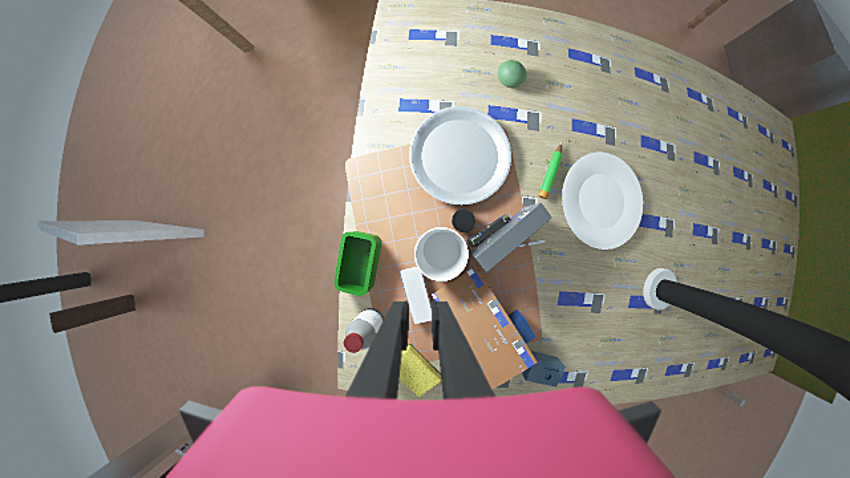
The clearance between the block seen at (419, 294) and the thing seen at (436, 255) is 0.8 cm.
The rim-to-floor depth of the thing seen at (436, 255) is 7.5 cm.
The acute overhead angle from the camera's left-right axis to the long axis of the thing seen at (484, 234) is 34 deg.
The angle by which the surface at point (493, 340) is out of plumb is 62 deg.
